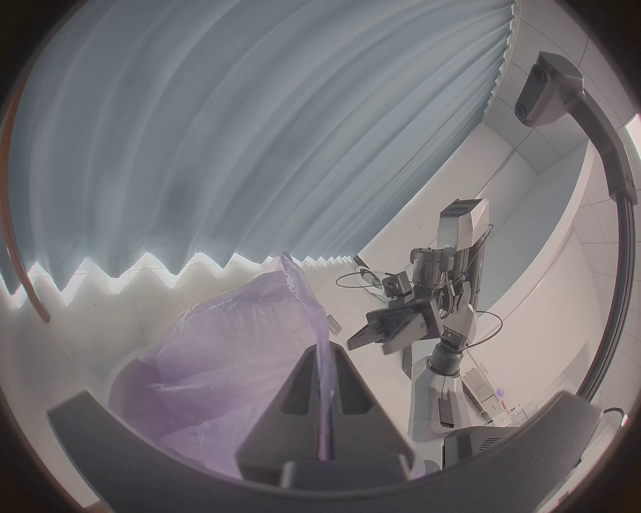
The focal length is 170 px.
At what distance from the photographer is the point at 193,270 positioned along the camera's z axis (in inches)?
24.30

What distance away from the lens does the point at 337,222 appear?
1120mm

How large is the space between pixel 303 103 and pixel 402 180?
1010 mm

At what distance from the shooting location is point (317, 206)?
84.2 cm

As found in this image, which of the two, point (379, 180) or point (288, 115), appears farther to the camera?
point (379, 180)

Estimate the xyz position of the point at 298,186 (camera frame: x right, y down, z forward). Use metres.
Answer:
(-0.088, -0.287, 0.671)

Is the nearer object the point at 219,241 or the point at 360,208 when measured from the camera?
the point at 219,241

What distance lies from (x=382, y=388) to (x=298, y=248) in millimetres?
961

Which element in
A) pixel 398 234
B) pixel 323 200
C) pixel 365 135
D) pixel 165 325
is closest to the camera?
pixel 165 325

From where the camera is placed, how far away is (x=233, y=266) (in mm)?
799

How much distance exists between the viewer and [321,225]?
1029mm

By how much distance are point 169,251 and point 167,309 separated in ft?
0.620

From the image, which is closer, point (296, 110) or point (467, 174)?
point (296, 110)

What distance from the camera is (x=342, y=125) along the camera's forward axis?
0.501m

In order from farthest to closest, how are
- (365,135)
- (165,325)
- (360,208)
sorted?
(360,208) > (365,135) > (165,325)

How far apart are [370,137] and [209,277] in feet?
2.913

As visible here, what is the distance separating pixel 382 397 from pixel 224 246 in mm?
1063

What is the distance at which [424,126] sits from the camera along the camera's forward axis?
0.703 m

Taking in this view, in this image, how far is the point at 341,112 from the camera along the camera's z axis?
43.8 centimetres

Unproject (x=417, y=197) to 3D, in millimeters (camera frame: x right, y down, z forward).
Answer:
(1074, -662, 1718)

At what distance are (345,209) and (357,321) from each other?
0.759 metres

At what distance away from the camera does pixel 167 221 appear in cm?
41.9

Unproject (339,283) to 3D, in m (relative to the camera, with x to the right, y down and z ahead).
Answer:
(0.160, 0.218, 1.449)
